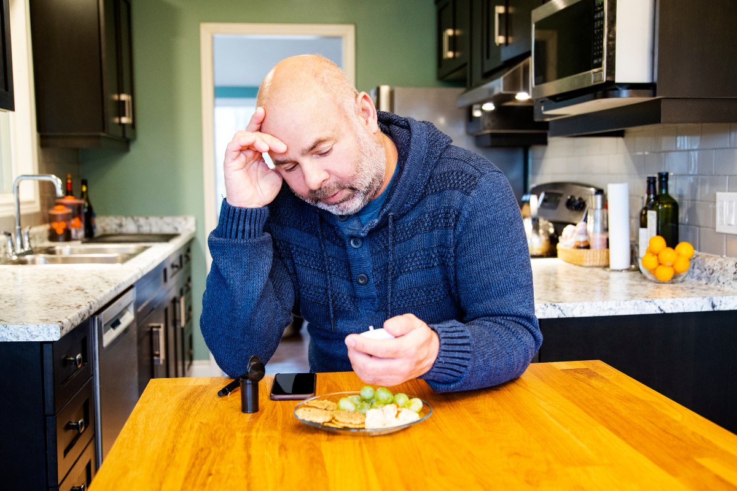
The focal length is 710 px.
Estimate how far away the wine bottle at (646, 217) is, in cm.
241.2
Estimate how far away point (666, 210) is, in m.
2.369
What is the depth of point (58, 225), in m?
3.590
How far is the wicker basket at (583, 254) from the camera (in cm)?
258.2
